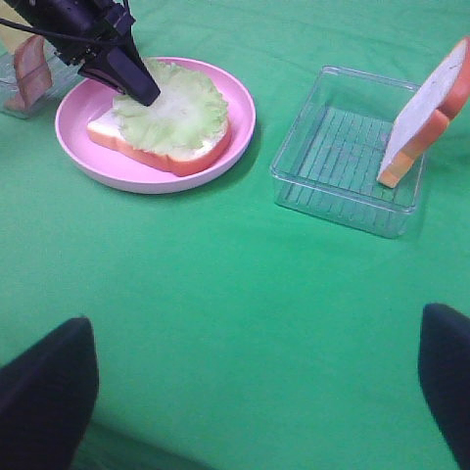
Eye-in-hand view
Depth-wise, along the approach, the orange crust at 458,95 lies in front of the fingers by 31 cm.
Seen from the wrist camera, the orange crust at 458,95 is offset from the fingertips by 18 cm to the right.
